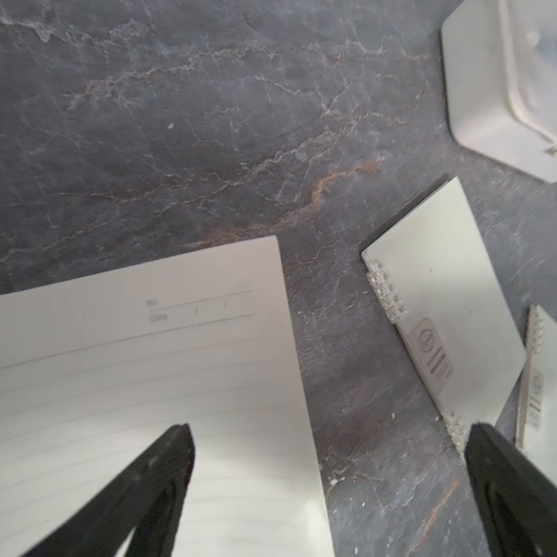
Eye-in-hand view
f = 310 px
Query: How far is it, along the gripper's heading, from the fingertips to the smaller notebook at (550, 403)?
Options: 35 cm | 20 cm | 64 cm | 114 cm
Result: 20 cm
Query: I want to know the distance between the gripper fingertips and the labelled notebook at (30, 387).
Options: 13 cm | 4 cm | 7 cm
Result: 13 cm
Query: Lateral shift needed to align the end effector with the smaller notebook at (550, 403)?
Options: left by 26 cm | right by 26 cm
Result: right by 26 cm
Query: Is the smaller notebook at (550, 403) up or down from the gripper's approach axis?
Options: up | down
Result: down
